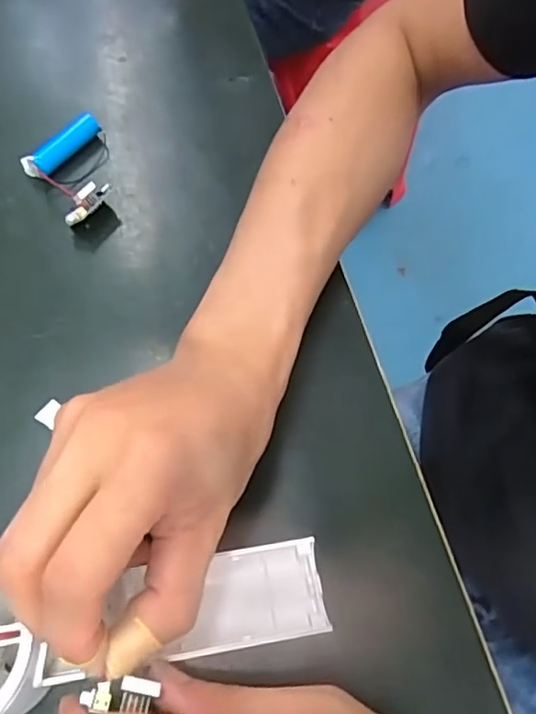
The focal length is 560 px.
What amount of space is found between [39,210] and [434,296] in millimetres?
396

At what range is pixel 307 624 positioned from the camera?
0.703ft

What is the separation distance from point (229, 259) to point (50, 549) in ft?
0.514

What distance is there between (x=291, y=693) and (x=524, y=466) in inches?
10.36

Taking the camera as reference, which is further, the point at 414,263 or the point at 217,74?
the point at 414,263

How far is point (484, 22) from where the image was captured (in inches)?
10.53

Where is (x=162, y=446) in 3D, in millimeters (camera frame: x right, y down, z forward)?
(-33, 28, 177)

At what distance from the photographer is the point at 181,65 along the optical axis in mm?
390

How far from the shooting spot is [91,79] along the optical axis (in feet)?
1.260

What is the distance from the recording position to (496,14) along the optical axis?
26.3cm

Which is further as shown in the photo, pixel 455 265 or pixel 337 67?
pixel 455 265

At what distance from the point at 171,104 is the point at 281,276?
18.8 centimetres

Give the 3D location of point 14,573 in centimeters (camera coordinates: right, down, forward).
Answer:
(-7.4, 6.3, 16.3)

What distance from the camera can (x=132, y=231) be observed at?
0.327m

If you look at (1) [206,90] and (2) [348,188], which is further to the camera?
(1) [206,90]

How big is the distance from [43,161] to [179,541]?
0.248m

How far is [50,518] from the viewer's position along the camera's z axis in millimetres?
167

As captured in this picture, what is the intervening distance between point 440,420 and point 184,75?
313 mm

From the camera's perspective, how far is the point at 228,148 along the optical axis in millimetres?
365

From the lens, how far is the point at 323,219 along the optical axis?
28.3 centimetres

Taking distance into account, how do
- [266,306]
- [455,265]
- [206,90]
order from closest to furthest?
[266,306] < [206,90] < [455,265]

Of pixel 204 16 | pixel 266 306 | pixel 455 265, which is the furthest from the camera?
pixel 455 265

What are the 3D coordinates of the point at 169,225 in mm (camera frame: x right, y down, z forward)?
(-59, -78, 331)
